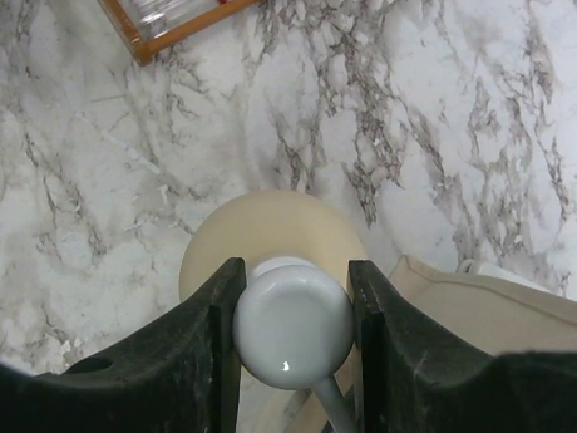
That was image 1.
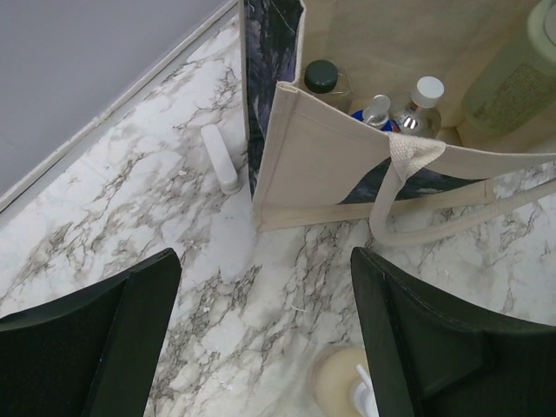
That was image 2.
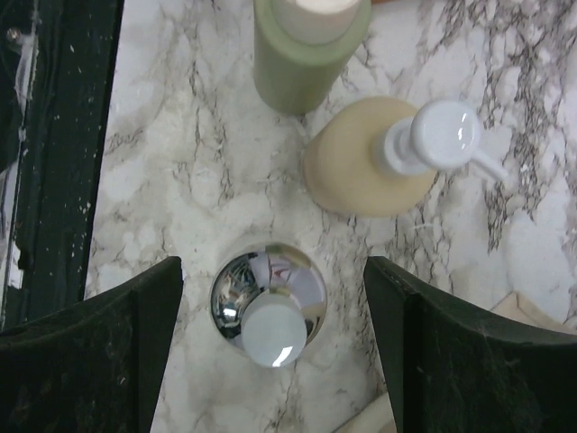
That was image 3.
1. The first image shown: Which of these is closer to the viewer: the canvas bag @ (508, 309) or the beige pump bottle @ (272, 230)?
the beige pump bottle
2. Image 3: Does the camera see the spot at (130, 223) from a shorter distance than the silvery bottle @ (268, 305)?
no
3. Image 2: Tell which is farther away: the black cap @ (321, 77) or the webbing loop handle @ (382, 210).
the black cap
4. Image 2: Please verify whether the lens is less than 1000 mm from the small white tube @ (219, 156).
yes
